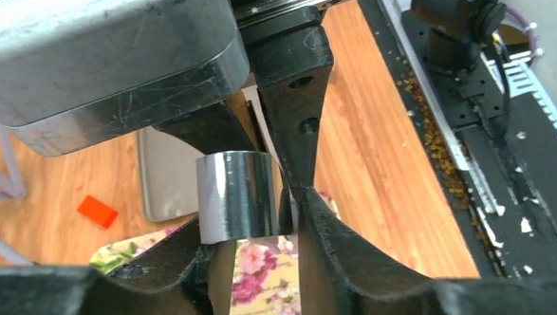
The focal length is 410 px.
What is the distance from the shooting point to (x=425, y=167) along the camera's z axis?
473 mm

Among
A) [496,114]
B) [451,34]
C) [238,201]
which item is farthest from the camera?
[496,114]

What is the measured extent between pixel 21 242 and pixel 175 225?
0.214 metres

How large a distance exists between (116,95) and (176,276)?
0.106ft

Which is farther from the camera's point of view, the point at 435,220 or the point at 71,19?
the point at 435,220

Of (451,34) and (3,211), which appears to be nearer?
(451,34)

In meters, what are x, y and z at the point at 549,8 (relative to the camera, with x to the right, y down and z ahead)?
(0.361, -0.199, 0.541)

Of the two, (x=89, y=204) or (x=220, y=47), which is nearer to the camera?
(x=220, y=47)

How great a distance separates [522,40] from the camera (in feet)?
1.715

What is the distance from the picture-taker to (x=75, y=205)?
1.770 feet

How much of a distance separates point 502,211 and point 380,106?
18.2 centimetres

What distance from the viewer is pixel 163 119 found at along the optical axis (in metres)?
0.072

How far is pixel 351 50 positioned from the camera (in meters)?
0.573

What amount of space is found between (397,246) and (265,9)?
375 millimetres

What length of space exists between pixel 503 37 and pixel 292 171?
19.53 inches

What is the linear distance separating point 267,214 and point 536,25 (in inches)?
22.63

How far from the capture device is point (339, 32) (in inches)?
23.38

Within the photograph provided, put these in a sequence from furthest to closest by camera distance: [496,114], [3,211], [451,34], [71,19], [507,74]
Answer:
1. [3,211]
2. [507,74]
3. [496,114]
4. [451,34]
5. [71,19]

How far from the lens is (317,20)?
0.111 metres

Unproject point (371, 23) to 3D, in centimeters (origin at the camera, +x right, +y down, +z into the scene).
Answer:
(13.8, -20.0, 60.7)

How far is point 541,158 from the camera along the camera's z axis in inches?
17.67

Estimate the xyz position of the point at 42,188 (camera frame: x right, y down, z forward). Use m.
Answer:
(-0.329, 0.043, 0.564)

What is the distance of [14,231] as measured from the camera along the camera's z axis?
53.8cm
